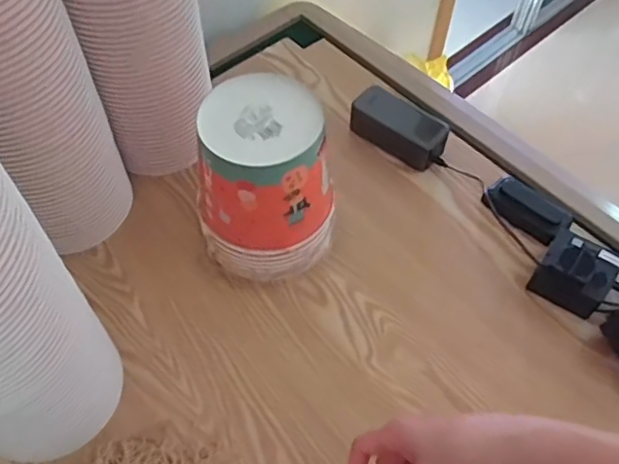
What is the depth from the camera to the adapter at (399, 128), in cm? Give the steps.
Edges: (353, 100), (442, 154)
Actual span across the line of sight ≈ 14.1 cm
Span in pixels = √((442 - 353)² + (154 - 100)²) = 104 px
Focal length ≈ 600 px
Depth = focal length × actual span / span in pixels = 600 × 14.1 / 104 = 81.3 cm
